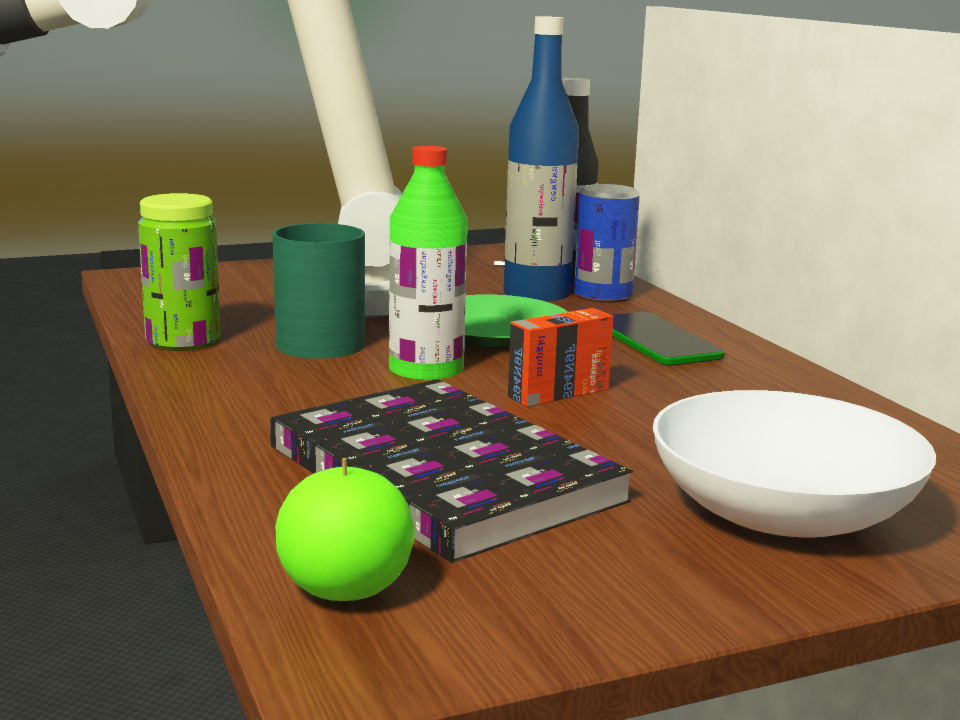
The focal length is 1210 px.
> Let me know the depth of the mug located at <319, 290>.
110.5 centimeters
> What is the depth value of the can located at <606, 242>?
131.2 centimeters
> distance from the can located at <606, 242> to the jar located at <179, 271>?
46.4 centimeters
